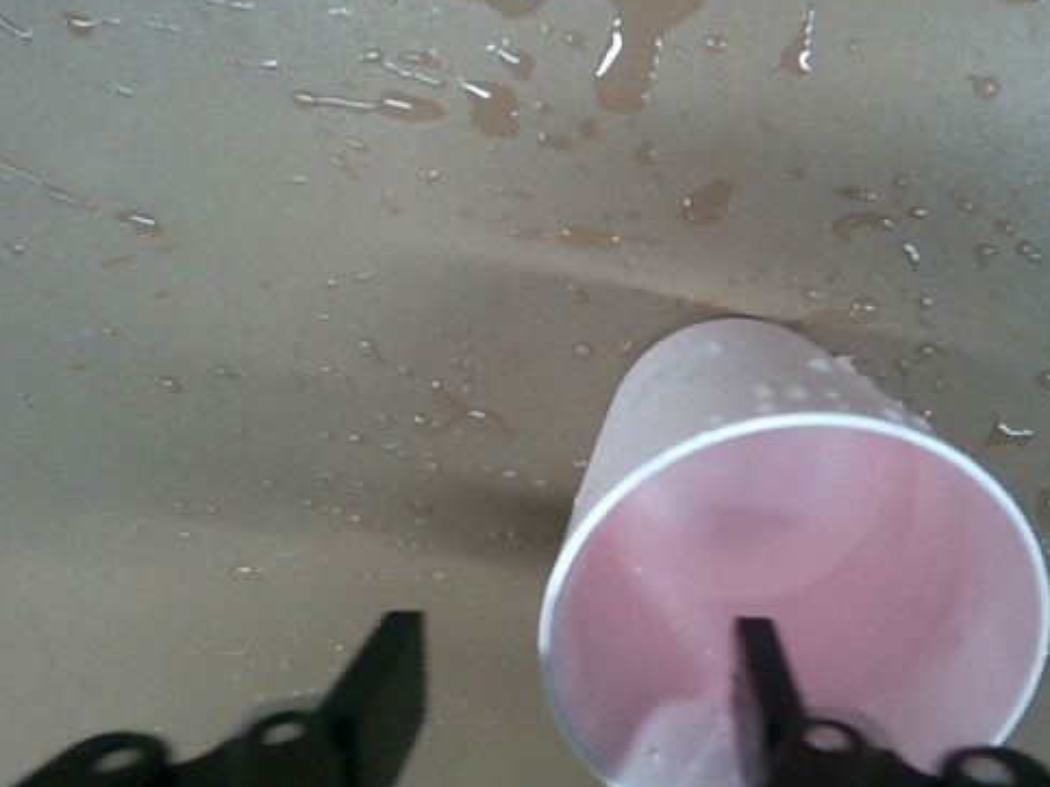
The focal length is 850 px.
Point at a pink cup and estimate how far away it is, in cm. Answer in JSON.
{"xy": [757, 483], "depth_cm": 20.8}
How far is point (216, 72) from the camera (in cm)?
17.6
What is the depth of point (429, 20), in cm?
17.3
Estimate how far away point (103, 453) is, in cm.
20.6
